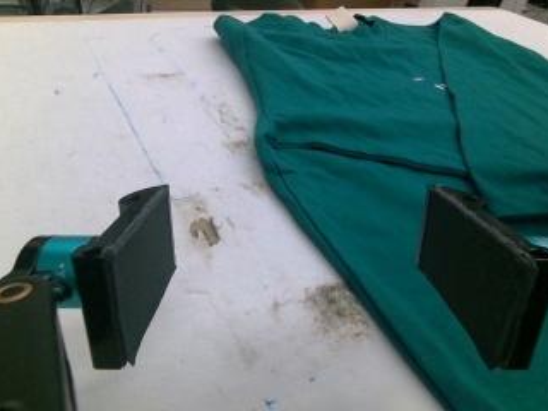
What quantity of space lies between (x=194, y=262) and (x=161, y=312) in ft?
0.082

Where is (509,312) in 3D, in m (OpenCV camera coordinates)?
(0.046, 0.021, 0.074)

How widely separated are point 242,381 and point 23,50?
287mm

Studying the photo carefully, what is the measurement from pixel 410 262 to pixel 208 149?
0.395 feet

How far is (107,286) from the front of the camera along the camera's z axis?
67mm

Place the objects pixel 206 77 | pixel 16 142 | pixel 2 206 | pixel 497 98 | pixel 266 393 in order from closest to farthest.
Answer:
pixel 266 393 → pixel 2 206 → pixel 16 142 → pixel 206 77 → pixel 497 98

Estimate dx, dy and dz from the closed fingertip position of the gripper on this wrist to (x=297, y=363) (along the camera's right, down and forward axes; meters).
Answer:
(0.001, 0.046, 0.013)

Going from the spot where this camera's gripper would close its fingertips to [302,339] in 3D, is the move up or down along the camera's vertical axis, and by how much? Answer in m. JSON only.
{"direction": "down", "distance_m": 0.041}

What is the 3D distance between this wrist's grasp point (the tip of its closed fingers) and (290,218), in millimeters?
64

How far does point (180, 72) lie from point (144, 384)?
22.6 cm

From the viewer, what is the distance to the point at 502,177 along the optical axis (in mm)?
221

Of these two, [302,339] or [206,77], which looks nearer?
[302,339]

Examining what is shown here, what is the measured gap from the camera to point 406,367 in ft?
0.432

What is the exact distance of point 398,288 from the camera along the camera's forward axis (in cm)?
15.3

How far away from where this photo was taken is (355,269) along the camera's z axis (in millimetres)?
153

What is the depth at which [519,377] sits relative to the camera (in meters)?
0.134

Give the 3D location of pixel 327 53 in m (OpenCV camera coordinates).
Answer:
(0.047, -0.133, 0.326)

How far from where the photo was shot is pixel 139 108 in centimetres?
23.1

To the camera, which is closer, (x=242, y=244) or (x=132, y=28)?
(x=242, y=244)

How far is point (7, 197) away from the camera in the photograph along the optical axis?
0.530 ft

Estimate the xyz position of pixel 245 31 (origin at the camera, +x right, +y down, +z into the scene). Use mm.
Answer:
(-23, -139, 296)

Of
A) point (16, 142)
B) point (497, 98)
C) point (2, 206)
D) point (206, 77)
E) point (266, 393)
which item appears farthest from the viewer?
point (497, 98)

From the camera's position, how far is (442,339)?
0.455ft

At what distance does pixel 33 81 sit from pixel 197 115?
11.2 cm

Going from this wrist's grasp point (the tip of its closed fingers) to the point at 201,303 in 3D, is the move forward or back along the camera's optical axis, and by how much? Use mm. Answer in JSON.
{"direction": "forward", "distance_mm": 24}

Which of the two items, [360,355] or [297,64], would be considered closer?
[360,355]

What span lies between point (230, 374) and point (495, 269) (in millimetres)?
85
